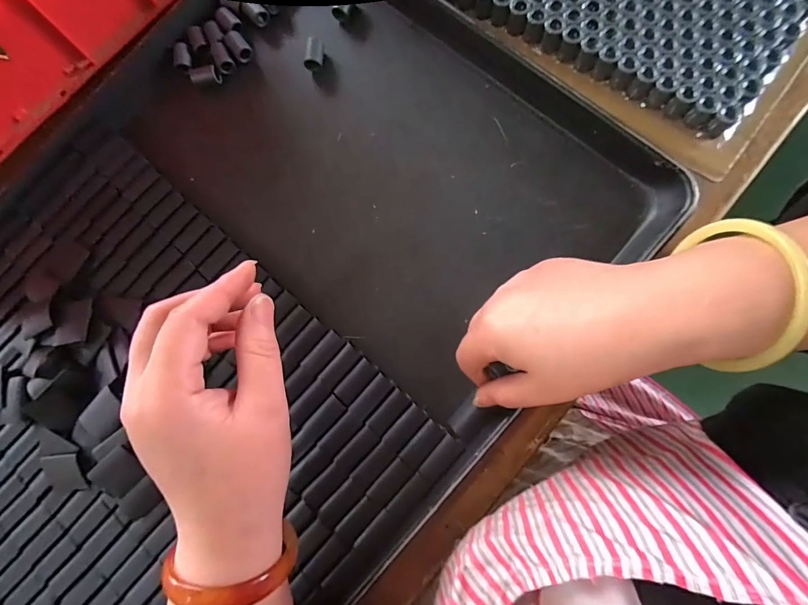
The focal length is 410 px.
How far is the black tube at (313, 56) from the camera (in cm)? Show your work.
Endpoints: (317, 38), (312, 71)
Real size ≈ 2.7 cm
Size in pixels = √((317 − 312)² + (71 − 38)²) = 33 px
Distance = focal length × real size / size in pixels = 410 × 2.7 / 33 = 33.5 cm
